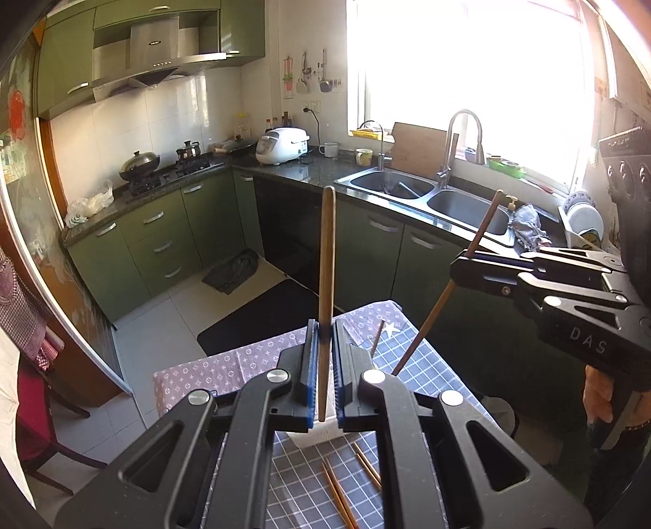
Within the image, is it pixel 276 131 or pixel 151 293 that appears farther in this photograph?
pixel 151 293

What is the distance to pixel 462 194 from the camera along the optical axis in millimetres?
1031

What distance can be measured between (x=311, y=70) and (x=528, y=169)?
4.912 feet

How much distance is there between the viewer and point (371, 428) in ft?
0.224

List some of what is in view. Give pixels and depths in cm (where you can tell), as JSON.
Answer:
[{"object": "red chair", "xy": [36, 427]}, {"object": "dark floor mat", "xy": [260, 317], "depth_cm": 150.4}, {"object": "double sink", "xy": [407, 187], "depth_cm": 106.9}, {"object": "light wooden chopstick", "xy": [328, 252]}, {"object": "darker chopstick", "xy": [483, 227]}, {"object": "checked tablecloth", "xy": [411, 366]}]

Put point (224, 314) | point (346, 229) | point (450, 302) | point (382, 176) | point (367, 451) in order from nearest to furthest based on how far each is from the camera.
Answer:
1. point (367, 451)
2. point (450, 302)
3. point (346, 229)
4. point (382, 176)
5. point (224, 314)

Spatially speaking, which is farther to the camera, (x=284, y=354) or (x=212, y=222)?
(x=212, y=222)

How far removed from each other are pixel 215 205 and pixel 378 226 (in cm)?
121.8

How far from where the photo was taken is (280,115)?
1.704 metres

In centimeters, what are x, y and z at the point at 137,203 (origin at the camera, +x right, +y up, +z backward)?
(-112.1, 38.2, -117.0)

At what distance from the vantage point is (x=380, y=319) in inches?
22.89

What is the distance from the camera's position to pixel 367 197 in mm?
960

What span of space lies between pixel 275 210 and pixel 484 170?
1192 millimetres

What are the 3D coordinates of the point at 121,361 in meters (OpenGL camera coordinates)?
(-1.302, -0.616, -1.139)

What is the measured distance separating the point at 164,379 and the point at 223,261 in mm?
1588

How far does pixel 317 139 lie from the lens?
1.621m

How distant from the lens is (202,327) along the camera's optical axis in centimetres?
144.3

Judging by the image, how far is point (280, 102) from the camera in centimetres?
165.6
